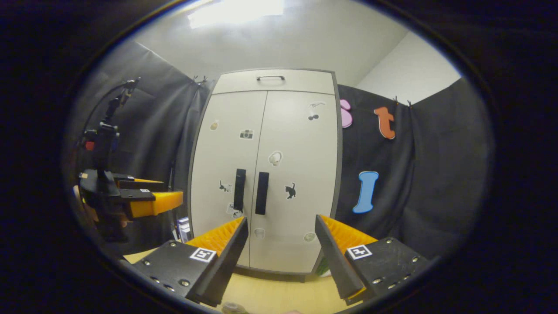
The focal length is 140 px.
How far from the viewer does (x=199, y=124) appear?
1.583 feet

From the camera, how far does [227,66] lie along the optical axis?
1672 millimetres

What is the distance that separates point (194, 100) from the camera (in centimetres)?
90.2

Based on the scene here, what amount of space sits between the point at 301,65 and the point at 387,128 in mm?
1750

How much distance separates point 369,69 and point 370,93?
144.2cm

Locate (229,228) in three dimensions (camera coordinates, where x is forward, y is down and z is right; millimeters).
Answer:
(118, 77, -51)

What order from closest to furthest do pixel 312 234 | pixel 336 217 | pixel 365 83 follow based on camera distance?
pixel 312 234
pixel 336 217
pixel 365 83

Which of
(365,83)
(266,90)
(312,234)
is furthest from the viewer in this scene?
(365,83)

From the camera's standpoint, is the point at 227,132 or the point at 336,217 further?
the point at 336,217

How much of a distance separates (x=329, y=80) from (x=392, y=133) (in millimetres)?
689

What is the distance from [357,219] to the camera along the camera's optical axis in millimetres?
739

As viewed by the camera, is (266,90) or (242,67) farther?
(242,67)

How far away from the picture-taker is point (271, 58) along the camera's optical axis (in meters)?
1.563

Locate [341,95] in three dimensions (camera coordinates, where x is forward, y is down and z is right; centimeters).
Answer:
(80.6, -51.5, 42.8)

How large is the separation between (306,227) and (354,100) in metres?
0.937

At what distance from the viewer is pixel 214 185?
447 mm

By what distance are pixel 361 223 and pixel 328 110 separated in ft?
2.701

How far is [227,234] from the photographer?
105 mm

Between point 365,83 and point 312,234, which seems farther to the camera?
point 365,83

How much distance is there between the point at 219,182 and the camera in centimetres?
44.6

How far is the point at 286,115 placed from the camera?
1.497 feet

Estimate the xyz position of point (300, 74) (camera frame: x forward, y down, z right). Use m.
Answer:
(0.487, -0.418, 0.088)

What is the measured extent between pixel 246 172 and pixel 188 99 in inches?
38.17
